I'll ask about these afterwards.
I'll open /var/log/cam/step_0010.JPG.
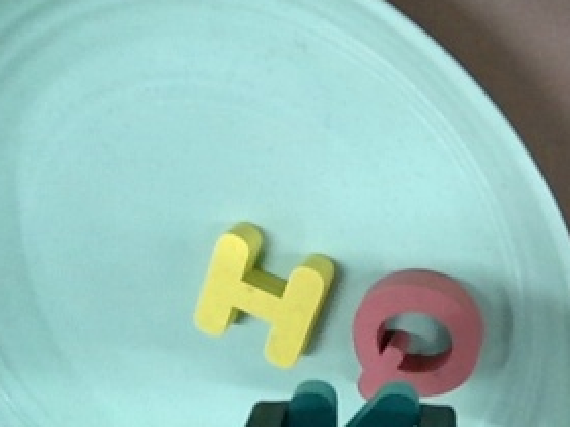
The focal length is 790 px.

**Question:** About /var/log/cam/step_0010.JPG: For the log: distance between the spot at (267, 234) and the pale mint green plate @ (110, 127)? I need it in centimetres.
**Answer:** Around 4.9 centimetres.

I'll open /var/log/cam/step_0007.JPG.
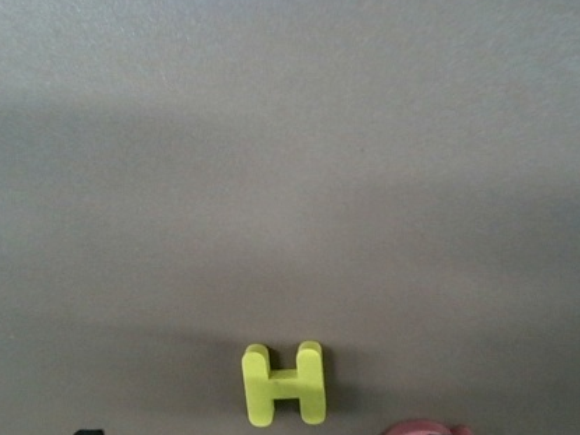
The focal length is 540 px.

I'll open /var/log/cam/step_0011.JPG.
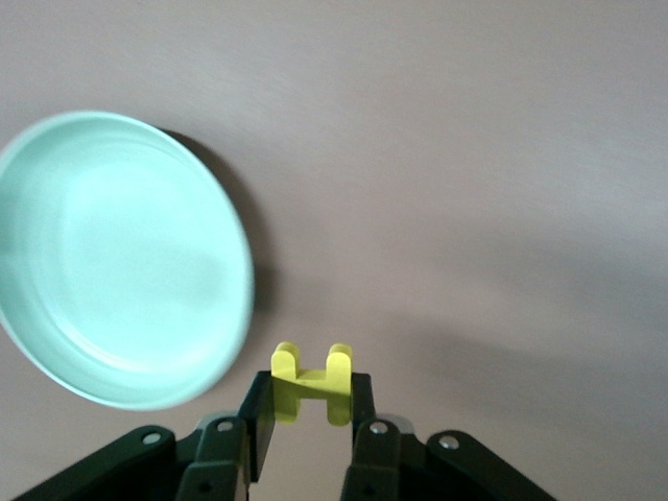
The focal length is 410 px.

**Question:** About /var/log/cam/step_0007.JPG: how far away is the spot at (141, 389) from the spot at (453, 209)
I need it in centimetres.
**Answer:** 13.7 centimetres or so.

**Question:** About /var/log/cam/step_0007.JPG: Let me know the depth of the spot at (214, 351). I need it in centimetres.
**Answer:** The spot at (214, 351) sits about 20.5 centimetres away.

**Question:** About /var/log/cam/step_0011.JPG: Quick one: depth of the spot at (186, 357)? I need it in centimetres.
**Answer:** 28.4 centimetres.

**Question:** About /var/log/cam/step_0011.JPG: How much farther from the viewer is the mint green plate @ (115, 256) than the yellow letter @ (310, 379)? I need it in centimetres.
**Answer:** 13.8 centimetres more distance.

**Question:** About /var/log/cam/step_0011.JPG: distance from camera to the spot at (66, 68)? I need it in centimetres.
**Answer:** About 27.0 centimetres.

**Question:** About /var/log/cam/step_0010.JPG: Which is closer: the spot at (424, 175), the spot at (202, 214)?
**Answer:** That's the spot at (424, 175).

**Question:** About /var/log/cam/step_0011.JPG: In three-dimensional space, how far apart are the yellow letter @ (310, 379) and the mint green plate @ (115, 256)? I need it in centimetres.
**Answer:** Close to 20.7 centimetres.

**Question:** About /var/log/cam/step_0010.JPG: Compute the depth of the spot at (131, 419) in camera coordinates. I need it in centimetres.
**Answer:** 24.8 centimetres or so.

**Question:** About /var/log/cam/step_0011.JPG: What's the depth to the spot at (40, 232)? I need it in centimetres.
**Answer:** 29.0 centimetres.

